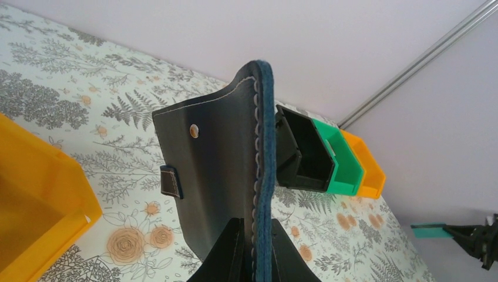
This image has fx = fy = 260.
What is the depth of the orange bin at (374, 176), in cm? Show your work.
Physical size ≈ 18.3 cm
Opposite edges: (359, 137), (373, 198)
Apparent size = √((373 − 359)² + (198 − 137)²) = 63 px
Depth = focal length × physical size ÷ apparent size = 260 × 18.3 ÷ 63 = 75.5 cm
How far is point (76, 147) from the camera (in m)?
0.319
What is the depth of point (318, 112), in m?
0.903
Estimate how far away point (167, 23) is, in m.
0.495
